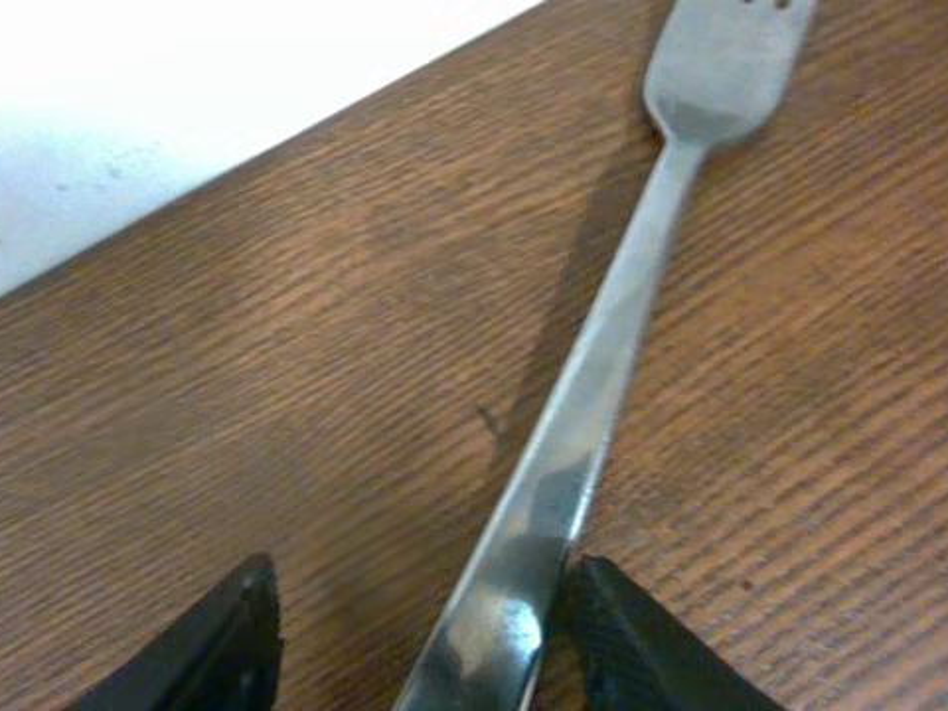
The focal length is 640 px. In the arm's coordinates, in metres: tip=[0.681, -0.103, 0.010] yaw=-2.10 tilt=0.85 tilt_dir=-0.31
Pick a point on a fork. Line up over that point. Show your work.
Fork: pixel (719, 68)
Where the gripper would land: (434, 591)
Error right in the image ≈ 0.057 m
Error up in the image ≈ 0.096 m
Image right, in the arm's axes = (cos(yaw), sin(yaw)) = (cos(-2.10), sin(-2.10)) = (-0.505, -0.863)
Image up, in the arm's axes = (-sin(yaw), cos(yaw)) = (0.863, -0.505)
Move = error right · image right + error up · image up = 0.057 · (-0.505, -0.863) + 0.096 · (0.863, -0.505) = (0.054, -0.098) m
New position = tip + move = (0.681, -0.103) + (0.054, -0.098) = (0.735, -0.201) m
Length of the move = √(0.054² + (-0.098)²) = 0.112 m
Lined up before moving (within 0.02 m)? 0.112 ≥ 0.02, so no
